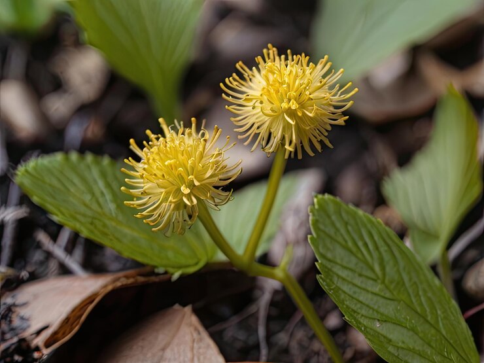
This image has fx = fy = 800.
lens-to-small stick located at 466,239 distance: 17.6 centimetres.
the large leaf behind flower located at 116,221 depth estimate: 14.4 centimetres.
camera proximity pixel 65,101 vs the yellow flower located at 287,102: The yellow flower located at 287,102.
